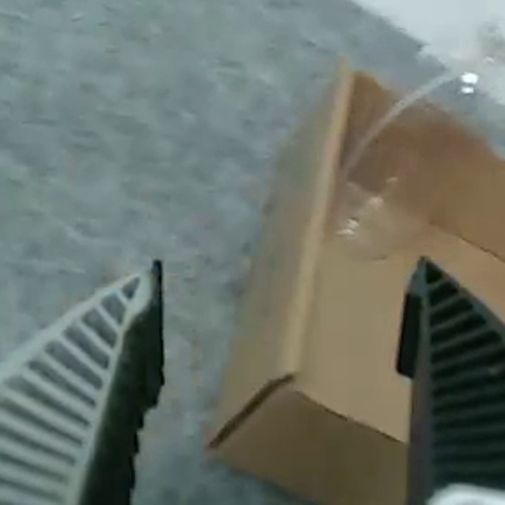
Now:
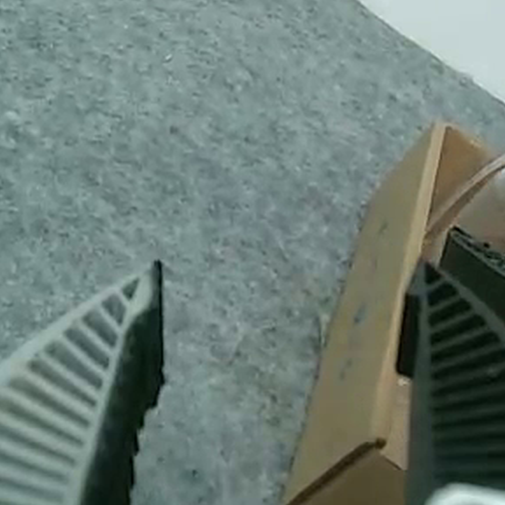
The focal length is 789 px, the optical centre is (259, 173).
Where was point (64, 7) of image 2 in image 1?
out of view
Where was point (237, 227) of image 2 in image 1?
[155, 180]
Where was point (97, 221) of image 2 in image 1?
[14, 183]
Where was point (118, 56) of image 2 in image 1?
[28, 17]
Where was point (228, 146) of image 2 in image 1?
[145, 101]
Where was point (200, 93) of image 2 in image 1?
[114, 49]
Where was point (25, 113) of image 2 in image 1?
out of view
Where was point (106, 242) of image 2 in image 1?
[25, 204]
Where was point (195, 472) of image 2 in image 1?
hidden
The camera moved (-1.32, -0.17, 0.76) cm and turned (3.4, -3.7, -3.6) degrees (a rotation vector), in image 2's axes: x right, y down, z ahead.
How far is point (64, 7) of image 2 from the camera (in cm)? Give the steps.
Match in image 1: out of view, so can't triangulate
Depth ≈ 36.6 cm
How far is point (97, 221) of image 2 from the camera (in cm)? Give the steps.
Match in image 1: (14, 183)
Lens distortion: small
With the camera's turn undone = (14, 183) rotated by (-3.4, 3.7, 3.6) degrees = (67, 216)
Parallax in x = 67 − 97 = -30 px
Pixels from centre = 67 − 259 = -192 px
Depth = (focal length × move right − pixels from centre × move ahead) / parallax = (789 × (-1.32) − (-192) × 0.76) / (-30) = (-1041.48 − (-145.92)) / (-30) = -895.56 / (-30) = 29.9 cm
